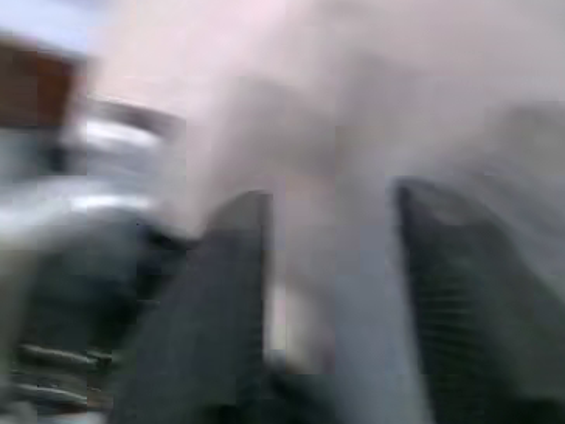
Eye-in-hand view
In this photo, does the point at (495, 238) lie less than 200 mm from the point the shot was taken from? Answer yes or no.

yes

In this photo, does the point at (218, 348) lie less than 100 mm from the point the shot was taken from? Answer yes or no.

yes

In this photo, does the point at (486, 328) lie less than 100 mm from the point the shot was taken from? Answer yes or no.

yes

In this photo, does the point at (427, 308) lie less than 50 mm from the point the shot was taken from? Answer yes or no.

no

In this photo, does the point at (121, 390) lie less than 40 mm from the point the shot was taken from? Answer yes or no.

no

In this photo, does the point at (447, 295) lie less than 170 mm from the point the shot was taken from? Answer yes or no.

yes

